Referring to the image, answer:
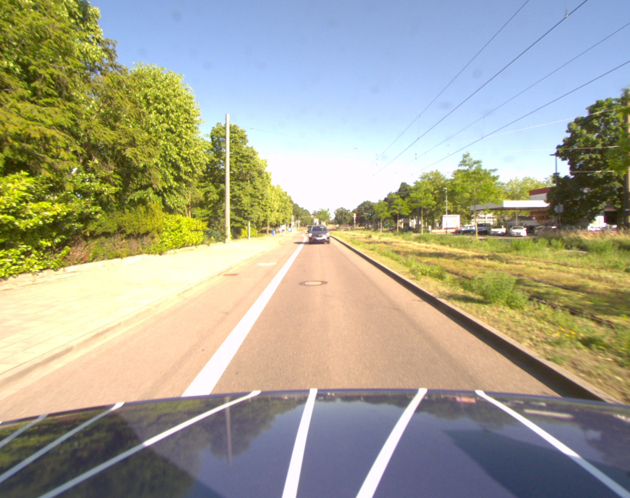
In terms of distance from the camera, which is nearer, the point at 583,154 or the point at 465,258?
the point at 465,258

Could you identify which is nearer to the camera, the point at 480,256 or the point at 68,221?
the point at 68,221

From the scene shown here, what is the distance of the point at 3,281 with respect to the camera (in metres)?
7.76

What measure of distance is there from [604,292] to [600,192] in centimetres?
2616

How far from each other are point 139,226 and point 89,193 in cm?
325

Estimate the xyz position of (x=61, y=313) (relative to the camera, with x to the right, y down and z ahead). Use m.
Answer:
(-4.71, 1.18, 6.07)

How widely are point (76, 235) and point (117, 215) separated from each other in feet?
6.14

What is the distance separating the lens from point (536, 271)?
1145 centimetres

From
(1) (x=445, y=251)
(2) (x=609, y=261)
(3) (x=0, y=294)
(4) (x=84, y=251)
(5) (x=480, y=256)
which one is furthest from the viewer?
(1) (x=445, y=251)

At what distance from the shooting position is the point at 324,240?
91.9 feet

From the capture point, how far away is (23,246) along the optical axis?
312 inches

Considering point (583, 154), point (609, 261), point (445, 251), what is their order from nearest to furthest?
point (609, 261)
point (445, 251)
point (583, 154)

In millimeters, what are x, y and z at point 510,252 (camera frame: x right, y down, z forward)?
(9734, 142, 16165)

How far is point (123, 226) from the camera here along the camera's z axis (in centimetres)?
1199

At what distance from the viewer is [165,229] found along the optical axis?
51.0 ft

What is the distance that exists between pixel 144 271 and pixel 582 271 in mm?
15439

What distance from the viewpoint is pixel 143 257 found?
14018mm

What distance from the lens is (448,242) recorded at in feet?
80.6

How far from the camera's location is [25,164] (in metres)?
7.97

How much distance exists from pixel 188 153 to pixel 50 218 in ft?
43.5

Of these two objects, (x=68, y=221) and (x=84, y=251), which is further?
(x=84, y=251)

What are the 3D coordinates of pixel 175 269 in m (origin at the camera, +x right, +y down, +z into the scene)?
(-5.13, 0.72, 11.83)

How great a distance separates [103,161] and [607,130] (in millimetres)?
37784
